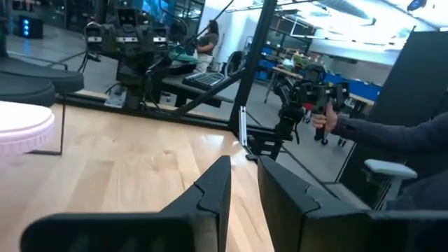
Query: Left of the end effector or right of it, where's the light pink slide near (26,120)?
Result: left
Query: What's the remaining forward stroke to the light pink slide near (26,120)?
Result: 0.092m
